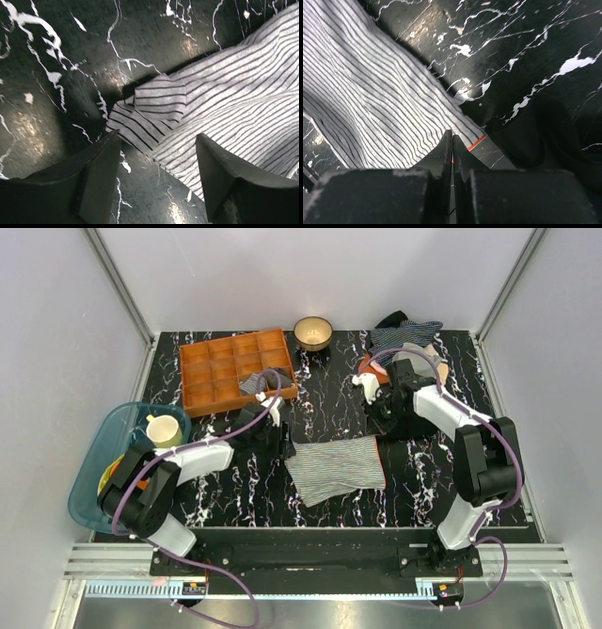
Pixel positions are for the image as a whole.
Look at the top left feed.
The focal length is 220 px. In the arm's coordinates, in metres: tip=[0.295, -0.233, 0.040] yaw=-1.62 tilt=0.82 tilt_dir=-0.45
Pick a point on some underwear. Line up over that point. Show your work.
Underwear: pixel (250, 80)
Going straight down, the gripper lands at: (159, 138)
Error right in the picture ≈ 0.080 m
Error up in the picture ≈ 0.041 m
Picture right, in the arm's axes = (cos(yaw), sin(yaw)) = (cos(-1.62), sin(-1.62)) = (-0.049, -0.999)
Picture up, in the arm's axes = (-sin(yaw), cos(yaw)) = (0.999, -0.049)
Move = error right × picture right + error up × picture up = 0.080 × (-0.049, -0.999) + 0.041 × (0.999, -0.049) = (0.037, -0.082) m
Goal = tip + move = (0.295, -0.233) + (0.037, -0.082) = (0.332, -0.315) m
Length of the move = √(0.037² + (-0.082)²) = 0.090 m
Lined up to begin with (within 0.02 m)? 0.090 ≥ 0.02, so no
